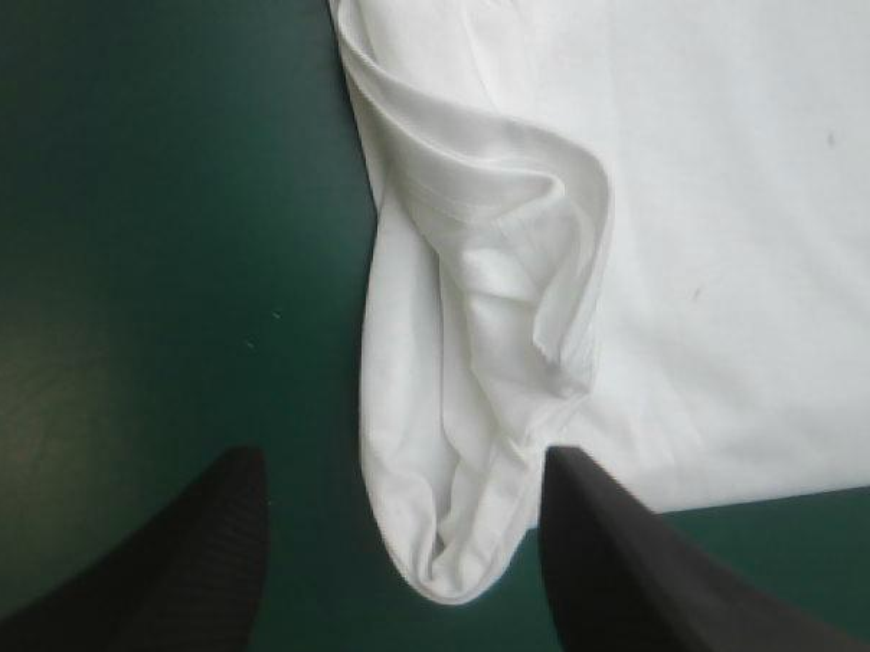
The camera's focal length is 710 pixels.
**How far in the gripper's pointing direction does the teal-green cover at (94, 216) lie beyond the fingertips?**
about 12.9 centimeters

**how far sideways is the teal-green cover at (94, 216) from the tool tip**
left 10.1 centimeters

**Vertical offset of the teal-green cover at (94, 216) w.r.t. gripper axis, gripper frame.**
up 1.8 centimeters

